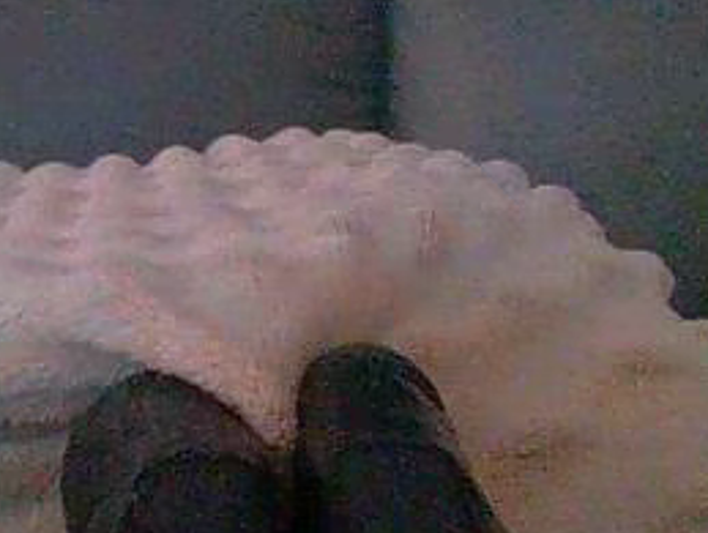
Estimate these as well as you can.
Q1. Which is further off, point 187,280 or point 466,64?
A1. point 466,64

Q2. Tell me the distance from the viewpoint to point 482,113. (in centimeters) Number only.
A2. 64.0

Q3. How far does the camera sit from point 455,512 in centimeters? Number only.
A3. 7.3

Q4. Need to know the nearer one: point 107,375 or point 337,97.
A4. point 107,375

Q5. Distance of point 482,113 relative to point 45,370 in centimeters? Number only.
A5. 55.8

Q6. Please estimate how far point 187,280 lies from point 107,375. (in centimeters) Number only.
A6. 1.6

